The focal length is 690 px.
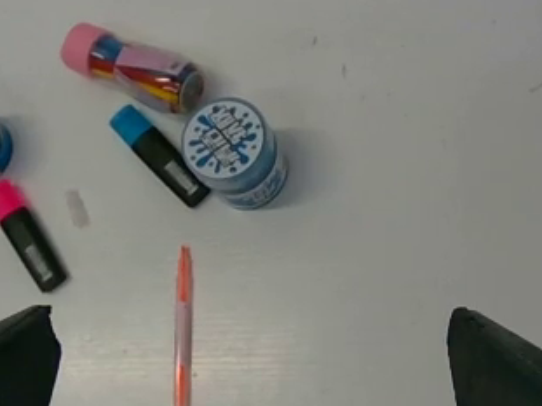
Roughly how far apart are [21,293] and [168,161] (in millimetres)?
165

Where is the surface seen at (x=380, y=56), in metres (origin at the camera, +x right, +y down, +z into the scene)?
(0.088, -0.116, 0.552)

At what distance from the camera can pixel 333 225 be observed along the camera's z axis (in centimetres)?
52.2

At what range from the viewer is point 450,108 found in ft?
1.730

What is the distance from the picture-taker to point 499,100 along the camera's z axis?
521mm

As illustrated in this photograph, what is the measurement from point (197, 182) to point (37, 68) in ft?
0.657

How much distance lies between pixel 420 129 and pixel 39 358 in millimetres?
432

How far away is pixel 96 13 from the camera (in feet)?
2.043

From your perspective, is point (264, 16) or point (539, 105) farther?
point (264, 16)

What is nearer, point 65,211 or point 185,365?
point 185,365

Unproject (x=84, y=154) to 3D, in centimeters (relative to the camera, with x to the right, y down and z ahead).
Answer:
(-15.9, -4.1, 58.6)

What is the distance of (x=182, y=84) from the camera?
1.755ft

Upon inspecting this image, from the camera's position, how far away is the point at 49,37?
2.057 ft

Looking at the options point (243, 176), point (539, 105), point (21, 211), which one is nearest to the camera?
point (243, 176)

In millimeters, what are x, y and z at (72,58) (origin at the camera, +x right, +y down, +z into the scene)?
(-165, -120, 576)

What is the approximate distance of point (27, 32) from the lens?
2.081 feet

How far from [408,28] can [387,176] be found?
0.125 metres

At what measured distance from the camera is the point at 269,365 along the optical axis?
0.503 meters

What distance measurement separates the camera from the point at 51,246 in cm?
56.8

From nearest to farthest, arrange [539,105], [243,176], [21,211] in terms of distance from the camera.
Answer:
[243,176] < [539,105] < [21,211]

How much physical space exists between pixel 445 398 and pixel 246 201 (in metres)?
0.202

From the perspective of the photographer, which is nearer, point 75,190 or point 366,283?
point 366,283

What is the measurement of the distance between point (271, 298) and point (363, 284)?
0.231 ft
